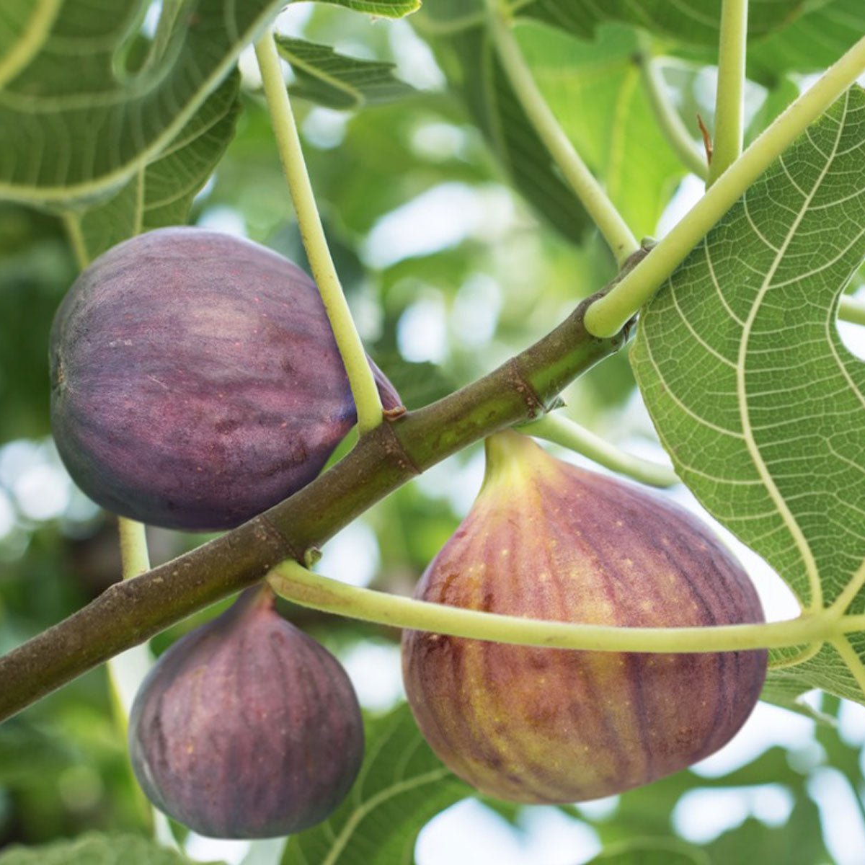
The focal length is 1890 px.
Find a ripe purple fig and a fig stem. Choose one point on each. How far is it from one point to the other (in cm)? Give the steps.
Ripe purple fig: pixel (583, 582), depth ≈ 26.7 cm
Fig stem: pixel (530, 628), depth ≈ 25.5 cm
Gap across the image ≈ 0.9 cm
Depth gap = 26.7 - 25.5 = 1.2 cm
Distance = sqrt(gap across the image^2 + depth gap^2) = sqrt(0.9^2 + 1.2^2) = 1.5 cm
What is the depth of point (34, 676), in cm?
26.6
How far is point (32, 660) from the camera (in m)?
0.267
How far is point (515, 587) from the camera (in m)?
0.269
